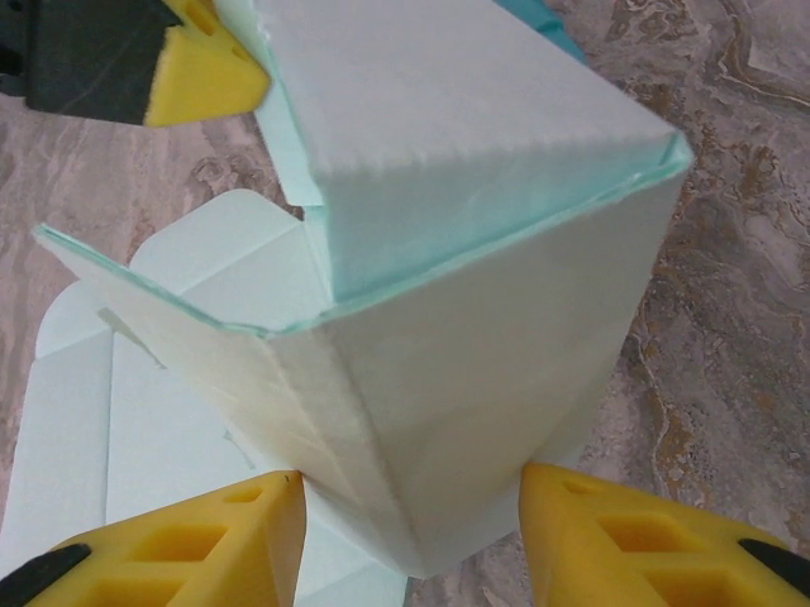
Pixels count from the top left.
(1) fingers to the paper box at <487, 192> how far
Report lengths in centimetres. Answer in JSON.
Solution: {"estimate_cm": 6.1}
